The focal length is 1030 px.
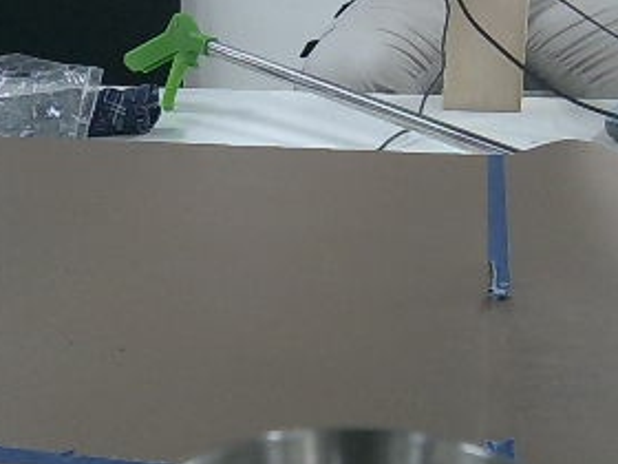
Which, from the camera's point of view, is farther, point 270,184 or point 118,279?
point 270,184

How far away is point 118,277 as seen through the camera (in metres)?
0.47

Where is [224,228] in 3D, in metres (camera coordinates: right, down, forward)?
(-0.045, -0.002, 0.539)

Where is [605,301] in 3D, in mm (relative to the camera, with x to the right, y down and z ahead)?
(127, 30, 451)

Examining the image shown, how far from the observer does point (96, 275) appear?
1.566 feet

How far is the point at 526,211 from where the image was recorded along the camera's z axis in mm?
565

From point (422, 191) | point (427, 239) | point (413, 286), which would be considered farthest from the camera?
point (422, 191)

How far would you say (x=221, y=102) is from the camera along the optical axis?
1.33 meters

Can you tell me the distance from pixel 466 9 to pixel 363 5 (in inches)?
14.41

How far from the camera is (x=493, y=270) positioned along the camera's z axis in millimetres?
481

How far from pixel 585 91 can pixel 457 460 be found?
1.48m

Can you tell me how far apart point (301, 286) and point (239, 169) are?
0.20m

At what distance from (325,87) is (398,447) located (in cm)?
100.3

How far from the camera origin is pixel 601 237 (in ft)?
1.73

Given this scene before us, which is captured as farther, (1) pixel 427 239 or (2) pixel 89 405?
(1) pixel 427 239

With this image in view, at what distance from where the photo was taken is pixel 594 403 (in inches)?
14.39

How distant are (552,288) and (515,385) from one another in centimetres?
9.8

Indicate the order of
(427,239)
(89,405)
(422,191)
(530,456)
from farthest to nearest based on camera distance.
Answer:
(422,191)
(427,239)
(89,405)
(530,456)

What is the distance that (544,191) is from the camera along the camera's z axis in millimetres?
599

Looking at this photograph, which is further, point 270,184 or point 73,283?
point 270,184

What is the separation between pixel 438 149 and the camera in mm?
1076

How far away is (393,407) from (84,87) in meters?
0.73

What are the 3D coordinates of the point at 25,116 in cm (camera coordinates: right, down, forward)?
(-28.3, -11.6, 101.0)
